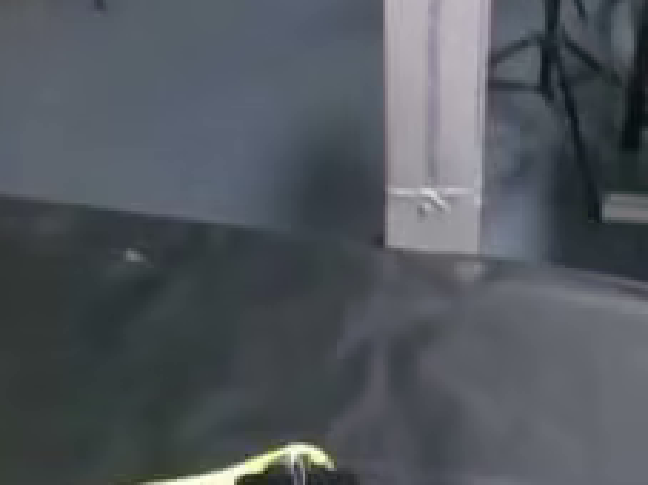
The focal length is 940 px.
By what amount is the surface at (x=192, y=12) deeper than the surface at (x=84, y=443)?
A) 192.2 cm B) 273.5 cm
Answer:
B) 273.5 cm
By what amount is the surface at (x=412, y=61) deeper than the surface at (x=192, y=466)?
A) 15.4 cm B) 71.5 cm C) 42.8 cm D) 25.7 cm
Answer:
B) 71.5 cm
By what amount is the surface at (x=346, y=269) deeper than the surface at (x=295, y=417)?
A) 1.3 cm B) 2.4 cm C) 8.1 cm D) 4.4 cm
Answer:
C) 8.1 cm
